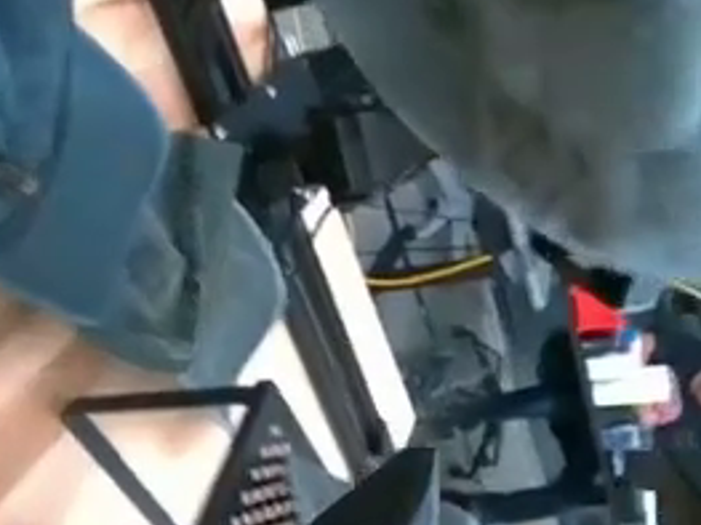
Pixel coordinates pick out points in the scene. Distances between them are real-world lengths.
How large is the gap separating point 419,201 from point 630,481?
1.526 m

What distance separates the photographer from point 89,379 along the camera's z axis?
0.605 metres

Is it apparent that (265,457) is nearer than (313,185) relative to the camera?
Yes

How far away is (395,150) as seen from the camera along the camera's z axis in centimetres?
73.7

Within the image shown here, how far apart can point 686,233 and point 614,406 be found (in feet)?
8.813

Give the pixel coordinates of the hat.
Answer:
(539, 35)

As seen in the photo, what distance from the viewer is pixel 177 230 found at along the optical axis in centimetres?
68.2

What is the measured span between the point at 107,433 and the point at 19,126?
0.684 feet

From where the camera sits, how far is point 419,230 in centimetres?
367.8

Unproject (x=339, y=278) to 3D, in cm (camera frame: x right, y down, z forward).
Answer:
(-0.8, 1.9, 96.0)

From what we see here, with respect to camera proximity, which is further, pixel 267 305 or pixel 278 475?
pixel 267 305

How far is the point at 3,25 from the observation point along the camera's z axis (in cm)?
51.6

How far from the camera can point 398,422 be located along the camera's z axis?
104.1cm

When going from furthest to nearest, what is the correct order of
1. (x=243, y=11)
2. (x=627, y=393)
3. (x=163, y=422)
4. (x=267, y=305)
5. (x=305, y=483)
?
1. (x=627, y=393)
2. (x=243, y=11)
3. (x=267, y=305)
4. (x=163, y=422)
5. (x=305, y=483)

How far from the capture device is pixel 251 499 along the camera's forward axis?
1.557 feet

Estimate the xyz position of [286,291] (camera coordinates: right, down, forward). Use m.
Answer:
(-0.058, 0.030, 0.849)

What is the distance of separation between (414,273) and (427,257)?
0.328 metres

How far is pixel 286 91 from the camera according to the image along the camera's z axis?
2.746 ft
